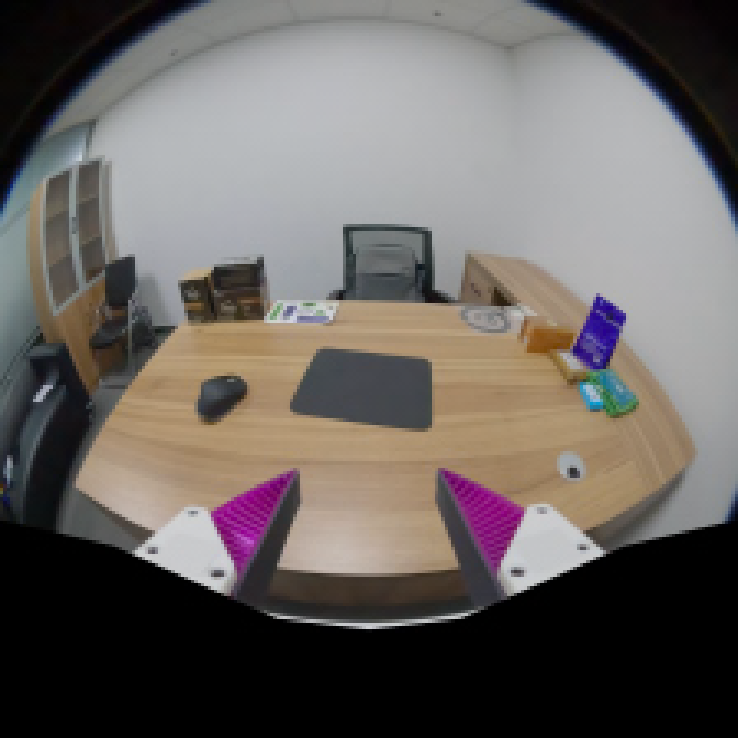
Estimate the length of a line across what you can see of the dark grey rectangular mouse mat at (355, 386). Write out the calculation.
Physical size ≈ 25.8 cm
Opposite edges: (300, 380), (431, 395)
Size in pixels = √((431 - 300)² + (395 - 380)²) = 132 px
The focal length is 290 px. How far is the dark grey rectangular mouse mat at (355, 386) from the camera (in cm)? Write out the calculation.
Distance = focal length × physical size / size in pixels = 290 × 25.8 / 132 = 56.7 cm
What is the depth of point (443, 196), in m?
1.588
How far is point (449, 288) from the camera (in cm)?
197.2
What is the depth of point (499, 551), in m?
0.078
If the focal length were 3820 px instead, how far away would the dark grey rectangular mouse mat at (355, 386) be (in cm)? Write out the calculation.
Distance = focal length × physical size / size in pixels = 3820 × 25.8 / 132 = 746.6 cm
